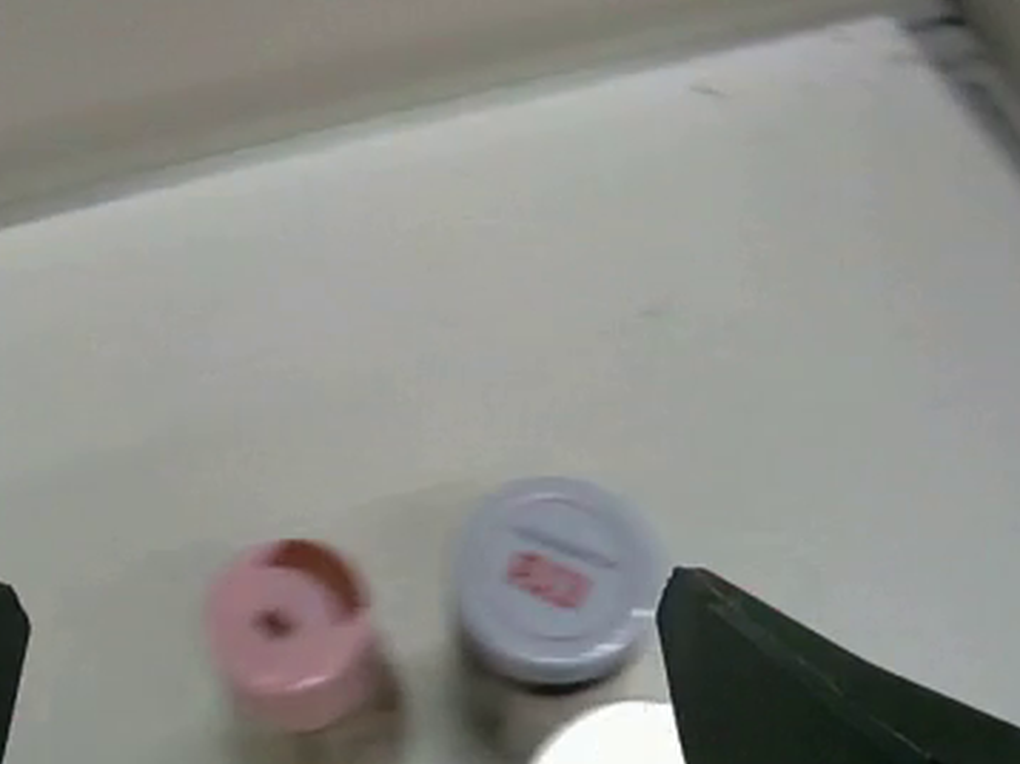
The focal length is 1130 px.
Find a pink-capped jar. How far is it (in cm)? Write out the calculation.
Location: (292, 634)
Edges: (232, 700), (379, 654)
Span in the image = sqrt((379 - 232)**2 + (700 - 654)**2) = 154 px
Actual span ~ 4.2 cm
Distance = focal length * actual span / span in the image = 1130 * 4.2 / 154 = 30.8 cm
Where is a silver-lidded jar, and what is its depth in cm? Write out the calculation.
Location: (557, 560)
Edges: (455, 568), (632, 660)
Span in the image = sqrt((632 - 455)**2 + (660 - 568)**2) = 199 px
Actual span ~ 5.6 cm
Distance = focal length * actual span / span in the image = 1130 * 5.6 / 199 = 31.8 cm
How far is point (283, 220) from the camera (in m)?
0.521
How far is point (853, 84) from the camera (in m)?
0.544
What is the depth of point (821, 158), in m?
0.521
